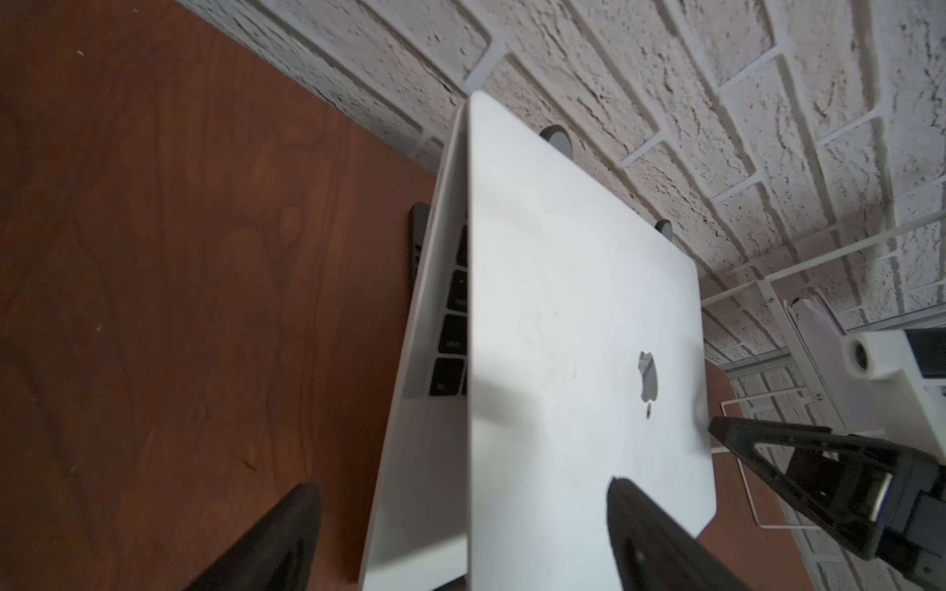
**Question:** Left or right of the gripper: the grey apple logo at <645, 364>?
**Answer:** Pretty sure it's right.

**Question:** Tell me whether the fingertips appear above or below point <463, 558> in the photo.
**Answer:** In the photo, the fingertips are above point <463, 558>.

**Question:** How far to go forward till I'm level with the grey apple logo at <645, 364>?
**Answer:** The grey apple logo at <645, 364> is 11.1 cm ahead.

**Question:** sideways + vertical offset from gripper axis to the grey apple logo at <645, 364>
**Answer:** The in-plane displacement from the gripper axis to the grey apple logo at <645, 364> amounts to 11.6 cm to the right and 4.1 cm down.

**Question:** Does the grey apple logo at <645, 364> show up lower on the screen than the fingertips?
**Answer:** No.

